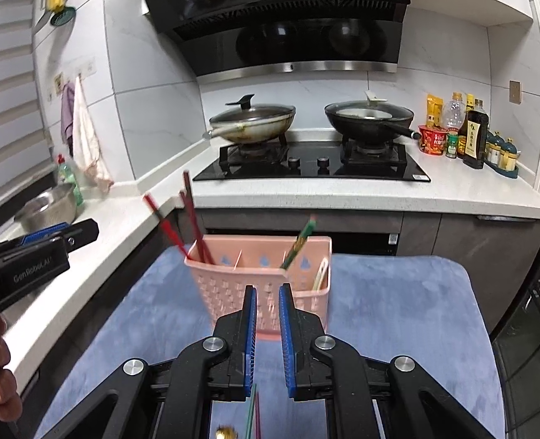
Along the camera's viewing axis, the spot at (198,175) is 34.3 inches out.
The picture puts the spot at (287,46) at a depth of 34.4 inches.
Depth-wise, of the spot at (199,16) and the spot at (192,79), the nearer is the spot at (199,16).
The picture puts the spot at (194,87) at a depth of 43.1 inches.
